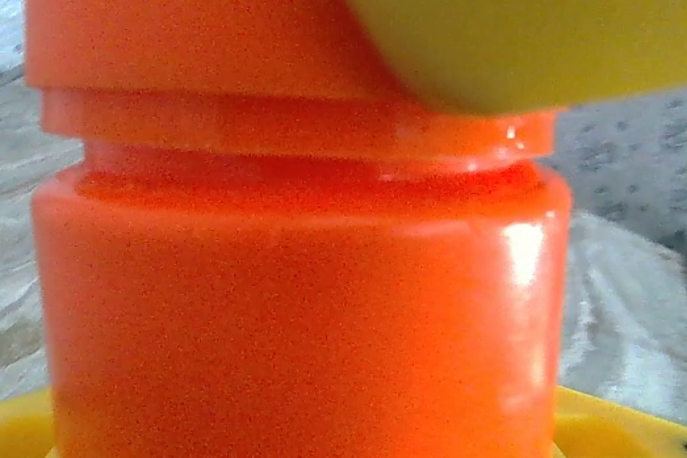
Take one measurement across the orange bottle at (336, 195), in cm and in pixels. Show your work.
Physical size ≈ 5.5 cm
Endpoints: (36, 195), (568, 195)
Size in the image = 568 - 36 = 532 px
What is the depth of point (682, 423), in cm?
40.8
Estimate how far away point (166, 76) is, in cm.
4.4
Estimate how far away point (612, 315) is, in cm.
47.9
